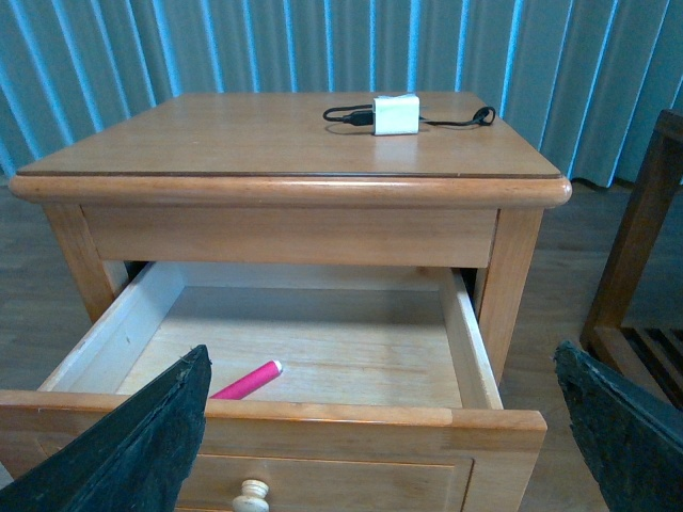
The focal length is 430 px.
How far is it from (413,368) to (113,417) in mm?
389

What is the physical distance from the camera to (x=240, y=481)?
28.3 cm

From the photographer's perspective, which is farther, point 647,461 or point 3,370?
point 3,370

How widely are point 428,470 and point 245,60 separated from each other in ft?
4.809

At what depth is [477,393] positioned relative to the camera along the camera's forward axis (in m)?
0.346

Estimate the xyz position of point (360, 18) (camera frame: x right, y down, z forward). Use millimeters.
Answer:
(58, -779, 1352)

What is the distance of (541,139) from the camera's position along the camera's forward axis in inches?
59.82

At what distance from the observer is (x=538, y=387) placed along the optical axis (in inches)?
30.29

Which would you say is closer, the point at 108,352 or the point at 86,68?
the point at 108,352

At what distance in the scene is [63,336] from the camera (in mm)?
925

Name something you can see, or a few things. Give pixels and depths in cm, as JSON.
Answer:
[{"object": "pink marker", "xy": [249, 381], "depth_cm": 41.1}, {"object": "open drawer", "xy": [320, 421], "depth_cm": 24.7}]

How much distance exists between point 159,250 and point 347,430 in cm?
26.3

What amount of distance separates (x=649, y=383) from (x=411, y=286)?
49.5cm

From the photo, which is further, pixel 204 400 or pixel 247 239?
pixel 247 239

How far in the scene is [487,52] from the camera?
1382 mm

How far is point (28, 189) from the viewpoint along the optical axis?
0.368 m

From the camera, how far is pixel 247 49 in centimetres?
140.6

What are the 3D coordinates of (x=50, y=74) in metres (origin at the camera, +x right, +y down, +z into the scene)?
(-0.994, -0.640, 1.434)
